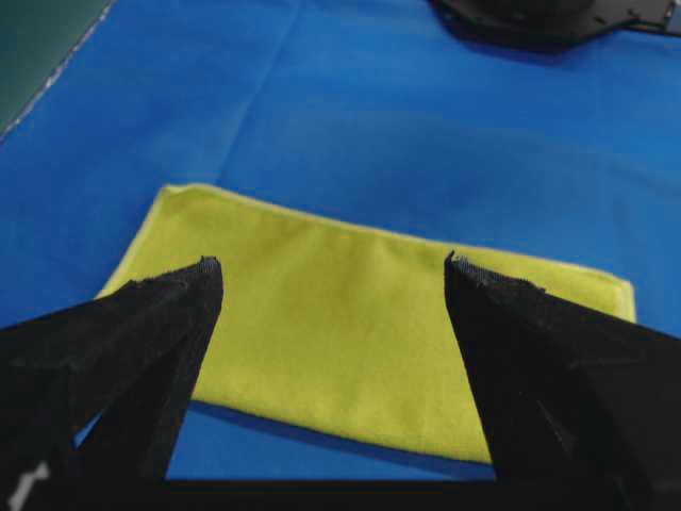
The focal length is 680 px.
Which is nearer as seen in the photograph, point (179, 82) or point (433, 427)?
point (433, 427)

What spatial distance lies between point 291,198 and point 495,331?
0.339 meters

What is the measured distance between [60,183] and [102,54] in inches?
5.99

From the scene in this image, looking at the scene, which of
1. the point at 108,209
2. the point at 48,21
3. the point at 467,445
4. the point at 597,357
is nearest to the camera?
the point at 597,357

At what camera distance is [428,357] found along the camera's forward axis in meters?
0.371

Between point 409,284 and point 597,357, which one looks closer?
point 597,357

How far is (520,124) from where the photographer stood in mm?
515

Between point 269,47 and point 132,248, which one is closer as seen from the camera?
point 132,248

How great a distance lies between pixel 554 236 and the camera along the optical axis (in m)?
0.441

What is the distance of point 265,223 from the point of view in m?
0.434

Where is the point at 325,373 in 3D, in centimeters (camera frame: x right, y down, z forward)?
(-0.2, 6.6, 36.6)

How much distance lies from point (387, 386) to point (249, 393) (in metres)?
0.073

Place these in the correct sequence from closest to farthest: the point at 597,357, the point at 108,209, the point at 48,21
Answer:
the point at 597,357 < the point at 108,209 < the point at 48,21

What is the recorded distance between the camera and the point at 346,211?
447mm

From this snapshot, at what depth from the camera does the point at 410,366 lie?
367 mm

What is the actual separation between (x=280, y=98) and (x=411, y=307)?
21.8cm

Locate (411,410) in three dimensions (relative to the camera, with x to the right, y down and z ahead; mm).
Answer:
(43, 82, 349)

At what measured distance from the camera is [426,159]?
1.593 ft

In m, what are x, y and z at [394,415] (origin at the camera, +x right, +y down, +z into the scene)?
(0.034, 0.084, 0.347)

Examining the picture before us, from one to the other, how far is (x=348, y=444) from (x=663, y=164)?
1.054 ft

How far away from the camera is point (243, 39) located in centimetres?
57.4

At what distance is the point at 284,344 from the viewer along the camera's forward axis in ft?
1.236

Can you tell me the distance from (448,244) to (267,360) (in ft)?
0.450
